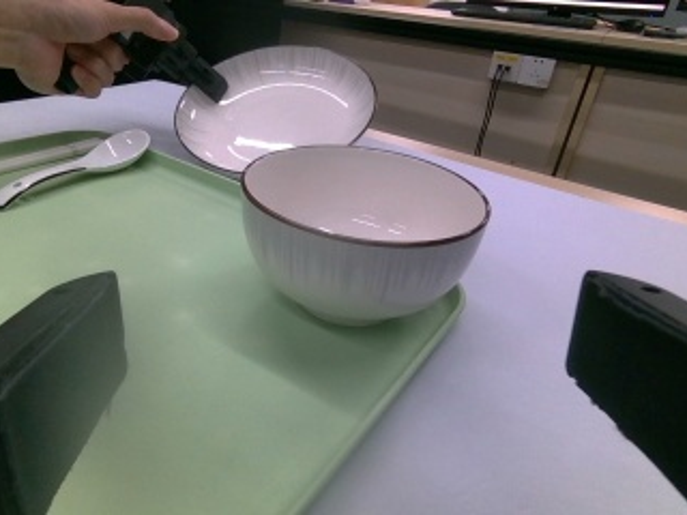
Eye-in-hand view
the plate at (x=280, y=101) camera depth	0.458 m.
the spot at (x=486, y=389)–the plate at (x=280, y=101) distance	0.348 m.
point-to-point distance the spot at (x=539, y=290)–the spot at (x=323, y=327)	0.140 m.
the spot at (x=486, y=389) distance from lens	0.214 m.
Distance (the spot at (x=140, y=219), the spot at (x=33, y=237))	0.065 m.
